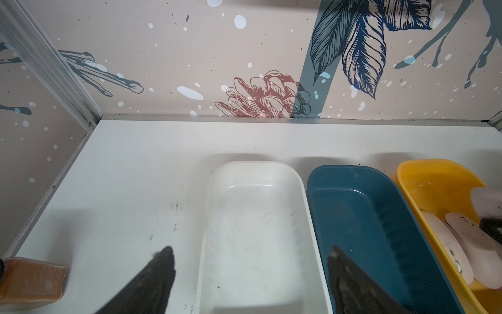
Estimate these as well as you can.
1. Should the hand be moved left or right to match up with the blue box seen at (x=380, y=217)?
right
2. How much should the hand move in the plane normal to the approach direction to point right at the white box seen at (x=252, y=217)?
right 6 millimetres; down 160 millimetres
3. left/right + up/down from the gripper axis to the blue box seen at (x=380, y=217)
right 249 millimetres; down 165 millimetres
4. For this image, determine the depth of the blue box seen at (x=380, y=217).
approximately 335 millimetres
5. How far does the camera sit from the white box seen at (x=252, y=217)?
approximately 329 millimetres
